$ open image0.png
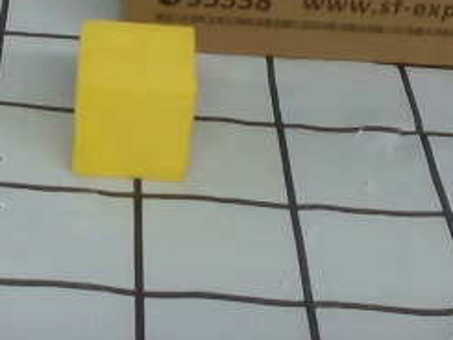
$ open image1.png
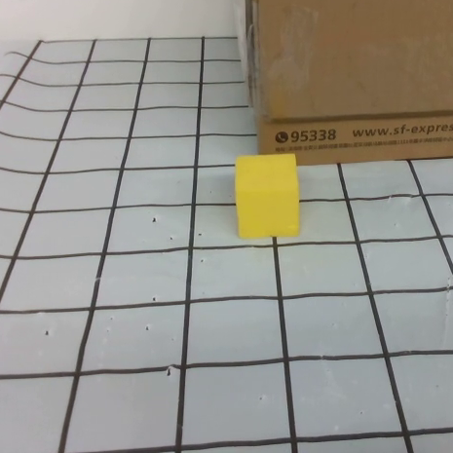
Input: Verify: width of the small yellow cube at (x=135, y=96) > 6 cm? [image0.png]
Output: No.
